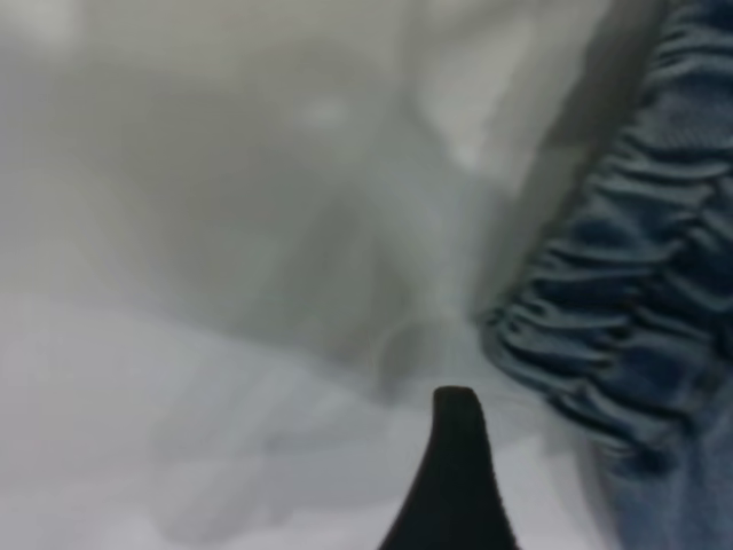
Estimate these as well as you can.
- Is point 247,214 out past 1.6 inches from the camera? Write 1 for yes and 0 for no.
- 1
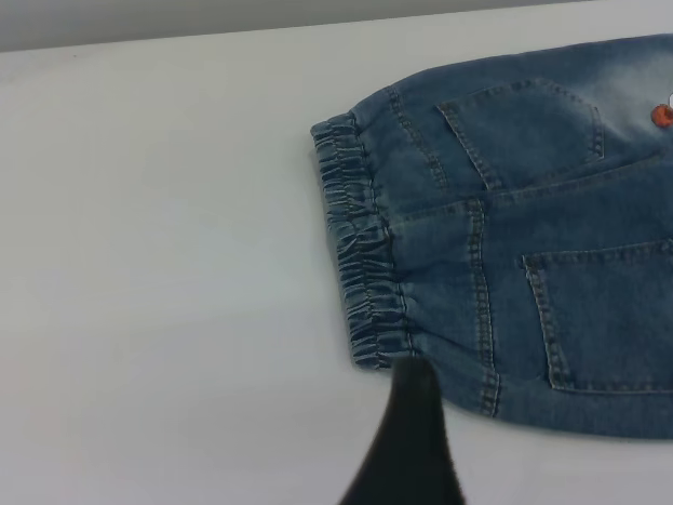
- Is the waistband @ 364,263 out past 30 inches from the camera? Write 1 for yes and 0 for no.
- 0
